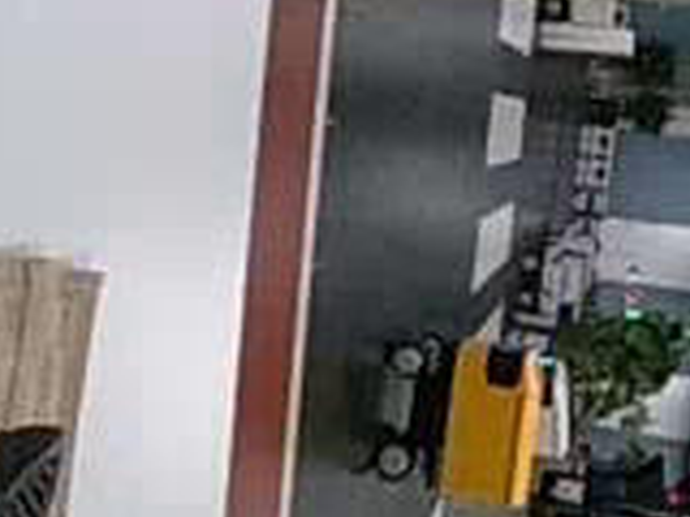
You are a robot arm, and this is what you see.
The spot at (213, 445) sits 0.58 m from the camera.
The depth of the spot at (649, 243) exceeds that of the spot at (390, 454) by 5.84 m.
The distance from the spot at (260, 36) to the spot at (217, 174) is 0.09 m.
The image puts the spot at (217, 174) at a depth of 0.53 m.
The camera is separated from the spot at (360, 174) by 3.68 m.
